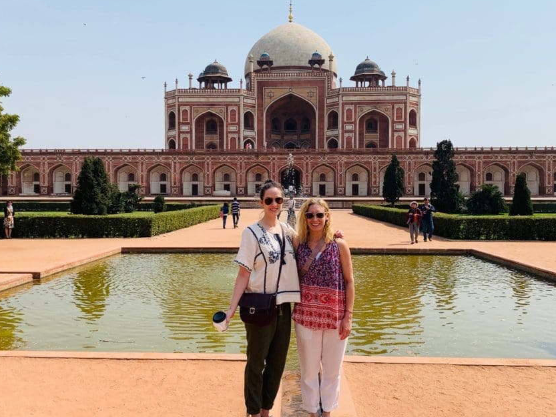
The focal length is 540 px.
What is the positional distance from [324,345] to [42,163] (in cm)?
3919

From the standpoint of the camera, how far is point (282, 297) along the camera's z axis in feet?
8.66

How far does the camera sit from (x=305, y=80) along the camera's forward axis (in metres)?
43.7

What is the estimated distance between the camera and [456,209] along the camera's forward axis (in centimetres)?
1993

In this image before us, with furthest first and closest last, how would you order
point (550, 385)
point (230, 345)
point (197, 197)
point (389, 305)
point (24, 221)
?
point (197, 197), point (24, 221), point (389, 305), point (230, 345), point (550, 385)

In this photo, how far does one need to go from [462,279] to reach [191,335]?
4.35 m

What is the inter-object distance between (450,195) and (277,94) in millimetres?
26140

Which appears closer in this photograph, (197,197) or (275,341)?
(275,341)

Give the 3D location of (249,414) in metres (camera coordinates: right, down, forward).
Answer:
(-0.15, 1.06, 2.80)

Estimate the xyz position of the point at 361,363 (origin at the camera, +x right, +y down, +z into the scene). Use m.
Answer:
(0.60, 1.12, 3.93)

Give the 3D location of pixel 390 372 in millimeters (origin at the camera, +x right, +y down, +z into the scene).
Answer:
(769, 1126, 3733)

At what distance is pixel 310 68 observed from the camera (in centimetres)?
4588

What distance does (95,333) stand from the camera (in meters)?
4.92

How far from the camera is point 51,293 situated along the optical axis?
21.4ft

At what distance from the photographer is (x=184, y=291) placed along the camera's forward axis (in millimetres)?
6675

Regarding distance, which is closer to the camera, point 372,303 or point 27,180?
point 372,303

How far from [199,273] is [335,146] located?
36.4 m

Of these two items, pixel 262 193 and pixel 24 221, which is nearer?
pixel 262 193

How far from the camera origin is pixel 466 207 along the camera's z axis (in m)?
19.6

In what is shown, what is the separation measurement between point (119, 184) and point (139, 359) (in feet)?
119

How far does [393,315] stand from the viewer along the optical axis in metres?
5.54

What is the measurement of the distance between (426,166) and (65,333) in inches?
1367

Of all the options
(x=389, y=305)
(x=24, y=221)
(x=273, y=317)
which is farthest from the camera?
(x=24, y=221)
